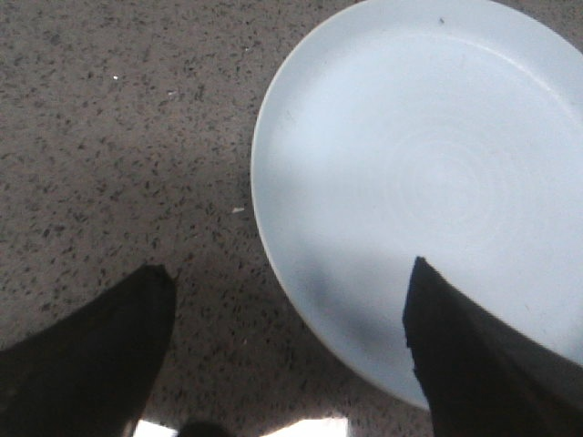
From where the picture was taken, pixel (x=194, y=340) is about 0.178 metres away.
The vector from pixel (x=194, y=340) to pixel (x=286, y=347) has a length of 0.037 metres.
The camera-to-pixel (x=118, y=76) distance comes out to 0.205 metres.
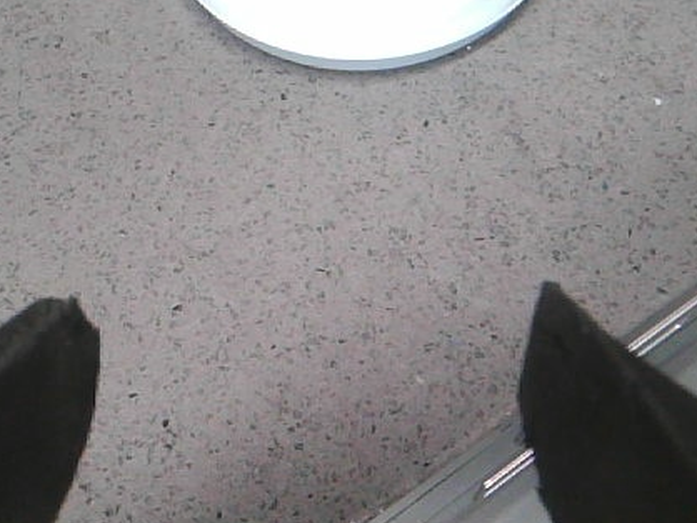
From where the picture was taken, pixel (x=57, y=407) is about 0.104 metres away.
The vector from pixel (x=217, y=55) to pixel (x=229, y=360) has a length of 0.139 metres.
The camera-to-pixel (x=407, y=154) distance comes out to 0.333 metres.
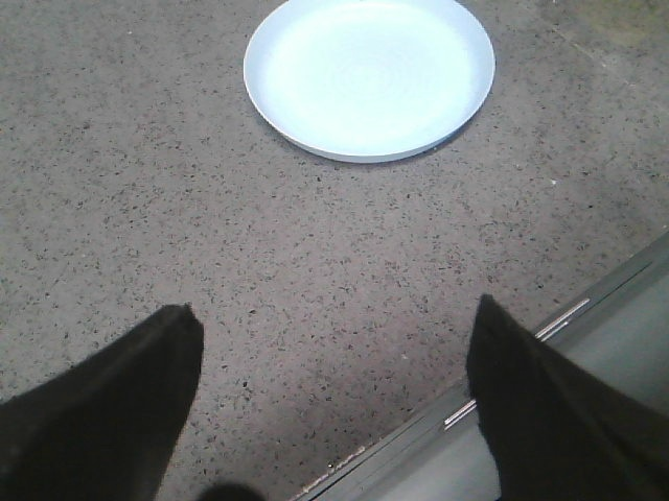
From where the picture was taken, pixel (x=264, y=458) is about 0.265 metres away.
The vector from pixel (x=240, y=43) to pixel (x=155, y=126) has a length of 0.104 metres.
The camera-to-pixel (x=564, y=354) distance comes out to 0.280 metres.
